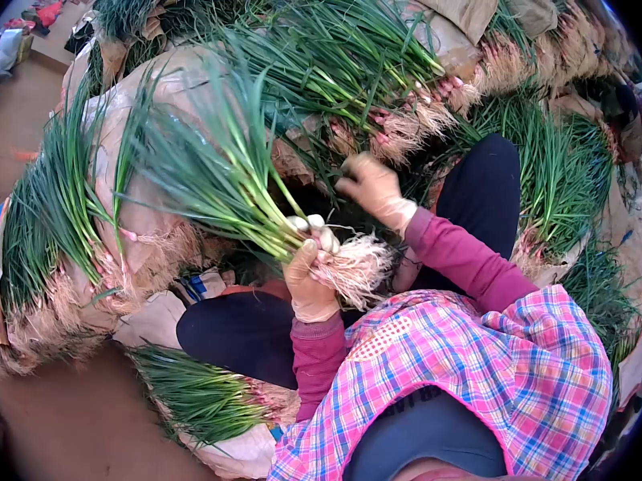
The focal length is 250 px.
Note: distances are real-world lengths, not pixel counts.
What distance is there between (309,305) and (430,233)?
0.223 meters

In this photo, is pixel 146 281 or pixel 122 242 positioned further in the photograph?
pixel 146 281

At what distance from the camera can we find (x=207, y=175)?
0.334 m

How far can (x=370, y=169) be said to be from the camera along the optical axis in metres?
0.416

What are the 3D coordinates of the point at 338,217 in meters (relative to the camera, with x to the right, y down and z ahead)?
(0.048, -0.061, 0.664)

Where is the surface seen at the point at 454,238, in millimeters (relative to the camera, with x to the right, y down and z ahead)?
(217, -2, 360)

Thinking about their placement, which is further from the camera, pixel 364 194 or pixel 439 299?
pixel 364 194

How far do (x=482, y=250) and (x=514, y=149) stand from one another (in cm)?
26.2

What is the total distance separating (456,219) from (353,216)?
0.289 meters

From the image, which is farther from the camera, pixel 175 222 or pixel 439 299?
pixel 175 222

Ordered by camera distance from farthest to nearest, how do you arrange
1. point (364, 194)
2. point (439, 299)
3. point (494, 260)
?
point (364, 194)
point (439, 299)
point (494, 260)

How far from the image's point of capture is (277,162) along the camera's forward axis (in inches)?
18.84

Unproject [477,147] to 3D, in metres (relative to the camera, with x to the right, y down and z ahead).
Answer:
(0.331, -0.192, 0.415)

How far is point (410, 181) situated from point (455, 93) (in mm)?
294

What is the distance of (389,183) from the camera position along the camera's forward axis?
41.4cm

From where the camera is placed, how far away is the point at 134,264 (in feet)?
1.270

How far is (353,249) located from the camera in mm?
333

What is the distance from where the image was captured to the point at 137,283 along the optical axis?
430mm

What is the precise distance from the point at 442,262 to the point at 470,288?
7.0cm

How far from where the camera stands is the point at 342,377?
11.76 inches

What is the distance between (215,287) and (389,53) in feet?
2.477

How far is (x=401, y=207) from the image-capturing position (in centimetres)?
40.0

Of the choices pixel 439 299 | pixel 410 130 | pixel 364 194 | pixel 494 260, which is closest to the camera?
pixel 494 260
